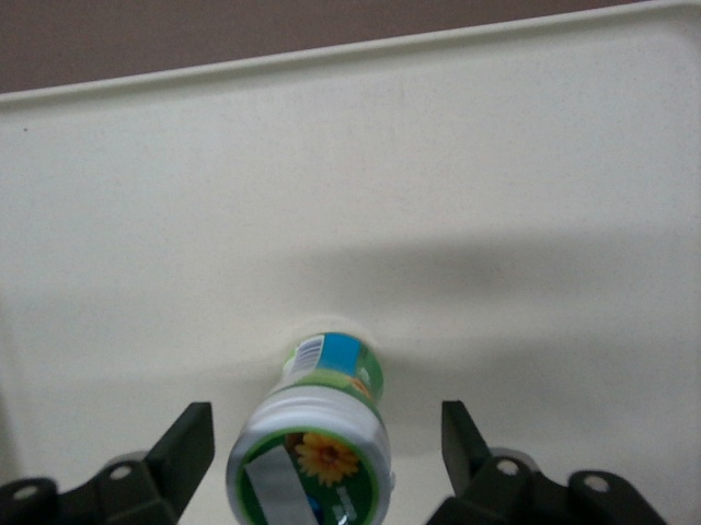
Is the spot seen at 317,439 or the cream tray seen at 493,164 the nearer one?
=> That's the spot seen at 317,439.
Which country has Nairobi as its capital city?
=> Nairobi is the capital of Kenya.
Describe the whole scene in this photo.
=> A white container with a green label and an orange-yellow flower on its lid sits in a pale, off-white tray. Two black gripper fingers reach in from the bottom corners, one on each side of the container. A brownish surface is visible beyond the tray's edge at the top, and soft shadows fall across the tray.
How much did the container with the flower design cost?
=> The photo can't tell us its price.
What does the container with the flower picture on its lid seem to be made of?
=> It seems to be made of plastic.
